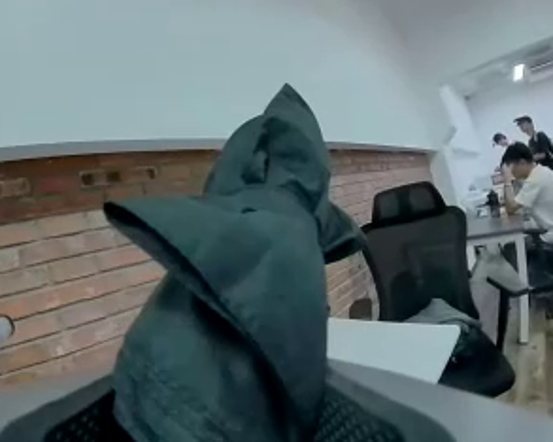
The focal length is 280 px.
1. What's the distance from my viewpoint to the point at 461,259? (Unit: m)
1.193 m
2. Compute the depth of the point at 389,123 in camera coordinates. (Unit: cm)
185.1 cm
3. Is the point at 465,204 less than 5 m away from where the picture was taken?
yes
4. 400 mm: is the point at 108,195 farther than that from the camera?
yes
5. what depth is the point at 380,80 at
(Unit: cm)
192.6 cm
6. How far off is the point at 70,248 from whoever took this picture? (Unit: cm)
59.6 cm
